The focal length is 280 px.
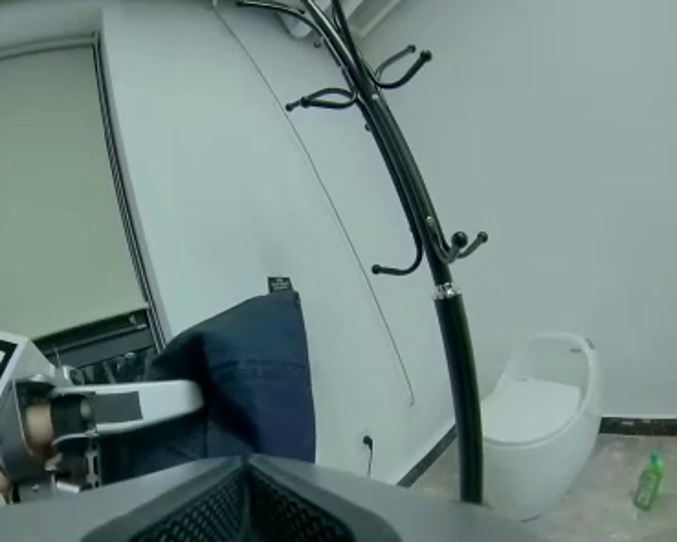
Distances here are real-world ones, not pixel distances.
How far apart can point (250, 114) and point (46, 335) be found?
1.176 meters

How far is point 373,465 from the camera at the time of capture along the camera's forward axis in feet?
3.501

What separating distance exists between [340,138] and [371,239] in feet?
1.803

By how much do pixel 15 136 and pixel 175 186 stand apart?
783 millimetres

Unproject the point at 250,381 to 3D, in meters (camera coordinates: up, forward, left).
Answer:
(-0.060, 0.137, 0.046)

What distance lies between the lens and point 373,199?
1.458 meters

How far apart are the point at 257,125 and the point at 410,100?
43.04 inches

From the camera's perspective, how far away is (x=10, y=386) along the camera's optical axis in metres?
0.077

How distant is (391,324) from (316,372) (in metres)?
0.477

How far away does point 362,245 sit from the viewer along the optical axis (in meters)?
1.305

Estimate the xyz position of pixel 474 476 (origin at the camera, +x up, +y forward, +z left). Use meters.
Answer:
(-0.399, 0.494, -0.314)

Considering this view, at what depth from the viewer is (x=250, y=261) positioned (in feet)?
2.992

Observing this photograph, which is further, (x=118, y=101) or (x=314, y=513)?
(x=118, y=101)

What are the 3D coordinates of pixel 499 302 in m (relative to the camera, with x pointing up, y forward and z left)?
(-0.146, 1.578, -0.916)

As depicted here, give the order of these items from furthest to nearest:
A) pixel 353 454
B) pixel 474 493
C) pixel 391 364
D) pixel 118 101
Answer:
pixel 391 364 → pixel 353 454 → pixel 118 101 → pixel 474 493

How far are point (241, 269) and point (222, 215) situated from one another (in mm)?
196

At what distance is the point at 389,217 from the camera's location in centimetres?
151.1

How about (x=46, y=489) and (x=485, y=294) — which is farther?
(x=485, y=294)

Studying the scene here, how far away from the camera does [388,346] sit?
126.2 centimetres

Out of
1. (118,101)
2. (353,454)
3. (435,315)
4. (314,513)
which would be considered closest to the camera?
(314,513)

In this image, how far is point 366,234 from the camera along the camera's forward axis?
1.340 metres

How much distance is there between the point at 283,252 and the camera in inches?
39.87
